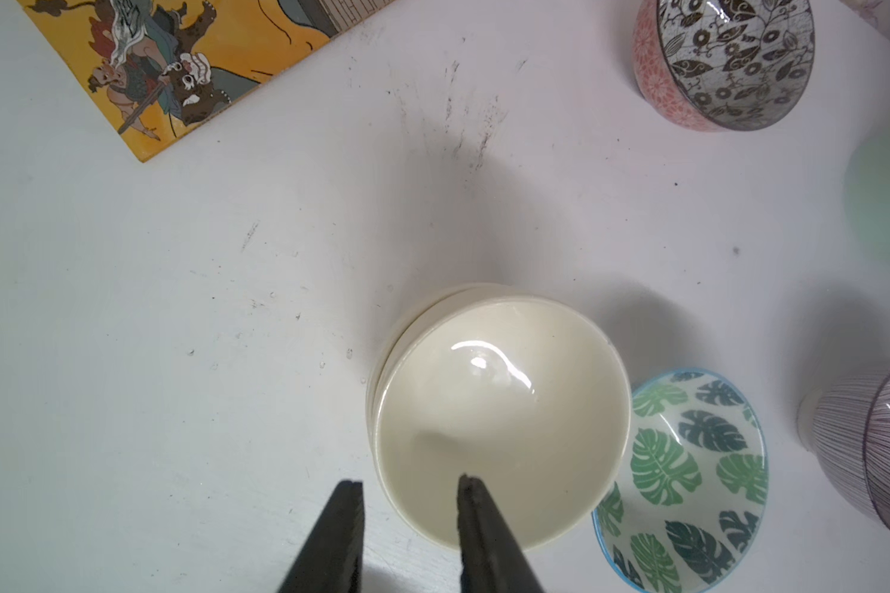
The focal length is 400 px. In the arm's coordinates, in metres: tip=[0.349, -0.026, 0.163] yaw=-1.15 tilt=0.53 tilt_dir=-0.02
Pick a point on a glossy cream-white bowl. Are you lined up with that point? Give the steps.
Glossy cream-white bowl: at (501, 393)
Spot straight below the gripper: (369, 403)
Gap right in the image ≈ 0.079 m
Gap up in the image ≈ -0.012 m (measured in the arm's xy plane; from this camera angle, the point appears above the landing spot)
Image right, in the arm's axes = (cos(yaw), sin(yaw)) = (cos(-1.15), sin(-1.15)) = (0.408, -0.913)
Image up, in the arm's axes = (-sin(yaw), cos(yaw)) = (0.913, 0.408)
Move = gap right × image right + gap up × image up = 0.079 × (0.408, -0.913) + (-0.012) × (0.913, 0.408) = (0.021, -0.077) m
New position = tip + move = (0.349, -0.026) + (0.021, -0.077) = (0.370, -0.103) m
Length of the move = √(0.021² + (-0.077)²) = 0.080 m
Lined up (within 0.02 m)? 0.080 ≥ 0.02, so no
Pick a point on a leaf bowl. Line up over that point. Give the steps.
Leaf bowl: at (676, 520)
Spot straight below the gripper: (369, 403)
Gap right in the image ≈ 0.206 m
Gap up in the image ≈ -0.101 m
Image right, in the arm's axes = (cos(yaw), sin(yaw)) = (cos(-1.15), sin(-1.15)) = (0.408, -0.913)
Image up, in the arm's axes = (-sin(yaw), cos(yaw)) = (0.913, 0.408)
Move = gap right × image right + gap up × image up = 0.206 × (0.408, -0.913) + (-0.101) × (0.913, 0.408) = (-0.008, -0.229) m
New position = tip + move = (0.349, -0.026) + (-0.008, -0.229) = (0.341, -0.255) m
Length of the move = √((-0.008)² + (-0.229)²) = 0.229 m
Lined up to begin with (within 0.02 m)? 0.229 ≥ 0.02, so no
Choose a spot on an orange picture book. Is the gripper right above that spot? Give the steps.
Orange picture book: at (178, 7)
Spot straight below the gripper: (369, 403)
Gap right in the image ≈ -0.093 m
Gap up in the image ≈ 0.185 m
Image right, in the arm's axes = (cos(yaw), sin(yaw)) = (cos(-1.15), sin(-1.15)) = (0.408, -0.913)
Image up, in the arm's axes = (-sin(yaw), cos(yaw)) = (0.913, 0.408)
Move = gap right × image right + gap up × image up = -0.093 × (0.408, -0.913) + 0.185 × (0.913, 0.408) = (0.131, 0.160) m
New position = tip + move = (0.349, -0.026) + (0.131, 0.160) = (0.480, 0.134) m
Length of the move = √(0.131² + 0.160²) = 0.207 m
Lined up (within 0.02 m)? 0.207 ≥ 0.02, so no
